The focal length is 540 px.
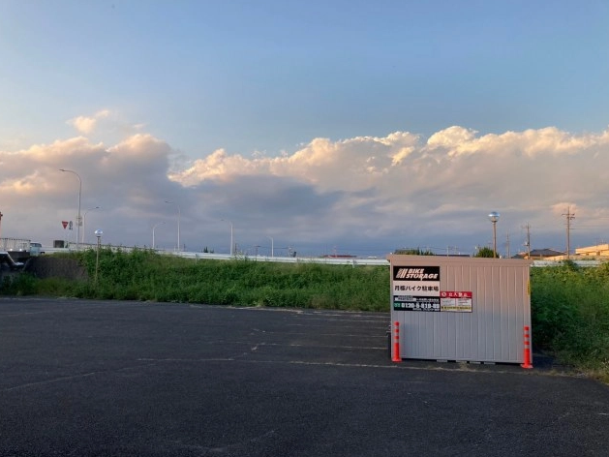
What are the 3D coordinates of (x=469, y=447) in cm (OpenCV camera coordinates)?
(207, 277, 677)

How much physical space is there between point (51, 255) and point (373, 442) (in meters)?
45.2

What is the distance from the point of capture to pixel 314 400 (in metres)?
9.05

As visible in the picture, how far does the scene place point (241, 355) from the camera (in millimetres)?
13657

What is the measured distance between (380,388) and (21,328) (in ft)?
44.9

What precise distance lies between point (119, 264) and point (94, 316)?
21178 mm

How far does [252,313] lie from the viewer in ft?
86.3

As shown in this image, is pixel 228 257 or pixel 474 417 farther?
pixel 228 257

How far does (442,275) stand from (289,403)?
612 cm

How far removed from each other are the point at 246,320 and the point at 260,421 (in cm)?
1479

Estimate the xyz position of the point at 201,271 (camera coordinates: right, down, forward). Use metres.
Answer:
(-8.25, 3.47, 43.19)

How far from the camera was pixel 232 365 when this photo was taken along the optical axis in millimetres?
12196

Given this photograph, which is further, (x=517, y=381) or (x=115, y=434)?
(x=517, y=381)

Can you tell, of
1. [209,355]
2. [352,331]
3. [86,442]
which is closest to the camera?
[86,442]

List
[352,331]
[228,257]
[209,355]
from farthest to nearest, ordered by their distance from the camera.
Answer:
[228,257] > [352,331] > [209,355]

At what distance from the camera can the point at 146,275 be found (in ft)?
138

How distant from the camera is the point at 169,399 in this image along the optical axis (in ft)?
29.1

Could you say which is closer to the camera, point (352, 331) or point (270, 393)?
point (270, 393)

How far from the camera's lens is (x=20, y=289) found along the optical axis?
38142 mm

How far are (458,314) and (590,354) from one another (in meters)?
3.34

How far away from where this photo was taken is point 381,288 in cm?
3374

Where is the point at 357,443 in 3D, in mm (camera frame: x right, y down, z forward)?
(674, 2727, 6796)

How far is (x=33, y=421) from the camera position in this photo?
7456 millimetres
